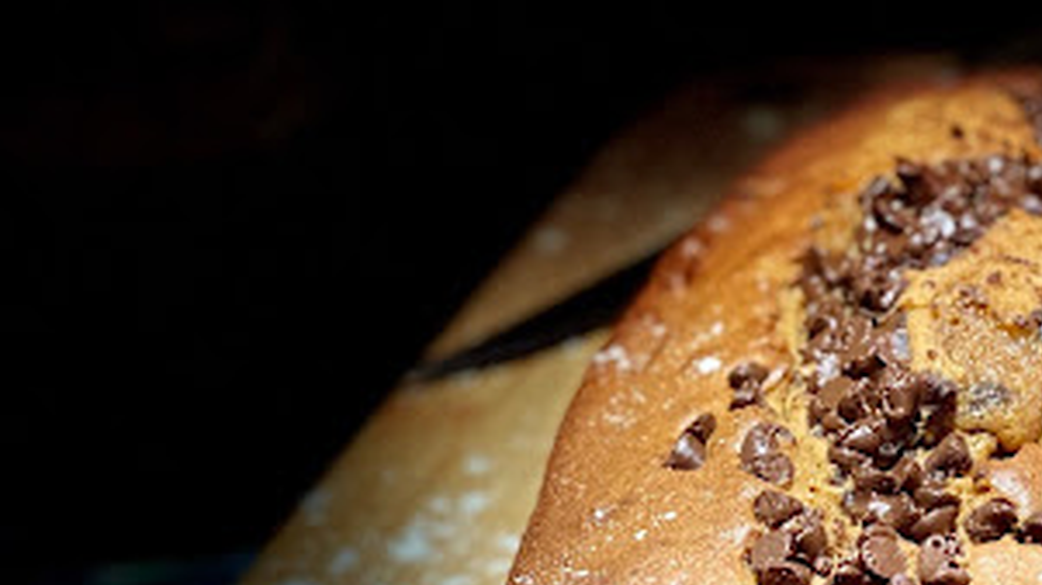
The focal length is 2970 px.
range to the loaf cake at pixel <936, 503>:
43.2cm
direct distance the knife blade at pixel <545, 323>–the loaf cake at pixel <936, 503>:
15.9cm
